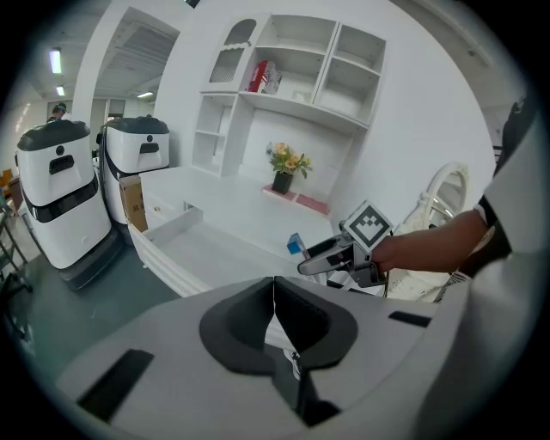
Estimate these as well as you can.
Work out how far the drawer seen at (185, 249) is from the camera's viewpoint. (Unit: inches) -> About 15.8 inches.
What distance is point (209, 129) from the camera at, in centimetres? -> About 80.2 centimetres.
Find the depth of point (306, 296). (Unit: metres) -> About 0.071 metres.
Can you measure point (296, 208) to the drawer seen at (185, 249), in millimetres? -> About 560 millimetres.
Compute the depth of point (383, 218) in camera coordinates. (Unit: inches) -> About 7.0 inches.
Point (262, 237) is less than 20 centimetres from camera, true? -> No.
